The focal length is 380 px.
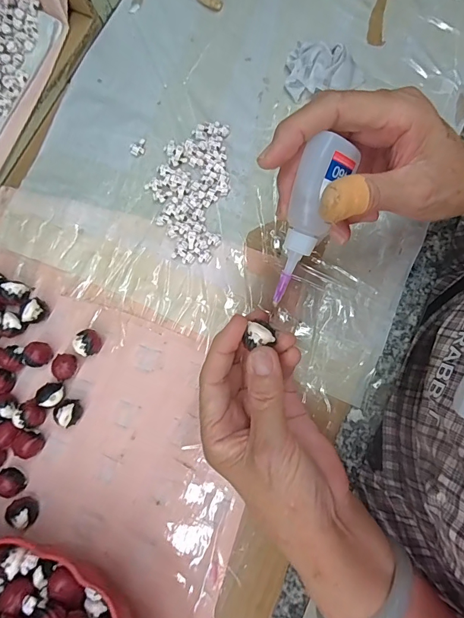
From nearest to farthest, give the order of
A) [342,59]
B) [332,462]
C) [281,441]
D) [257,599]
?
1. [281,441]
2. [332,462]
3. [257,599]
4. [342,59]

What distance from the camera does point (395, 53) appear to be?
33.2cm

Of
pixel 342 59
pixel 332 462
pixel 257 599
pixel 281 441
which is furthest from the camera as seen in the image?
pixel 342 59

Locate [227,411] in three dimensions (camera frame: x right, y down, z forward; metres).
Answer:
(-0.001, 0.061, 0.235)

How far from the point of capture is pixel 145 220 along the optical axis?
1.100 feet

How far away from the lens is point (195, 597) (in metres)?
0.29

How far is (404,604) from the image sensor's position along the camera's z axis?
22.1 cm

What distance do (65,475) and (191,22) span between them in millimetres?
422

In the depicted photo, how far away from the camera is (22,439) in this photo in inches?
11.98

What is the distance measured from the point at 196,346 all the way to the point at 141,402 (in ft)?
0.20

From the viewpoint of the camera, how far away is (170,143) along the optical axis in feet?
1.11

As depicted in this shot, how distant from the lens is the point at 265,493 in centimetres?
21.0

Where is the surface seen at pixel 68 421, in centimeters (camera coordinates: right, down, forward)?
(-12.1, 8.2, 30.3)

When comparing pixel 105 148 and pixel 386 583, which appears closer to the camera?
pixel 386 583

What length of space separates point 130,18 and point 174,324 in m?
0.32

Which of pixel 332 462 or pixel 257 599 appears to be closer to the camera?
pixel 332 462

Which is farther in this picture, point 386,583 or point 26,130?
point 26,130

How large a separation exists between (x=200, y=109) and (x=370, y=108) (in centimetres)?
22.1

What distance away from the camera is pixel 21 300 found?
1.084 ft

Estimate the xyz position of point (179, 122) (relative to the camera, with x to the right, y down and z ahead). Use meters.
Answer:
(-0.048, -0.175, 0.346)

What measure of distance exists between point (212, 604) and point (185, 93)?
419 millimetres

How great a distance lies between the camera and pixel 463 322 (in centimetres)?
24.8

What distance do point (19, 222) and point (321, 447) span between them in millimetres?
313
